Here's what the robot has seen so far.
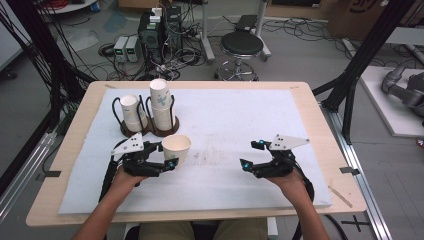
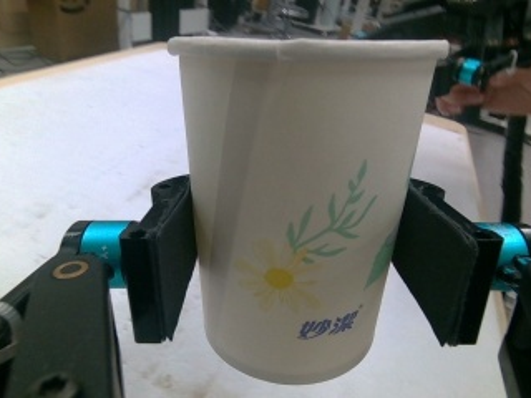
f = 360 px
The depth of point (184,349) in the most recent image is 178 millimetres.
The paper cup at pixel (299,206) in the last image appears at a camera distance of 67 millimetres.
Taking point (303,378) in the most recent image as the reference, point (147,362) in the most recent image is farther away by 83 millimetres.
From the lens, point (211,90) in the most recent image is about 67 millimetres away.
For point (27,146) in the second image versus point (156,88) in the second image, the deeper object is point (156,88) in the second image.
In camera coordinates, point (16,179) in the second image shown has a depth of 265 millimetres.
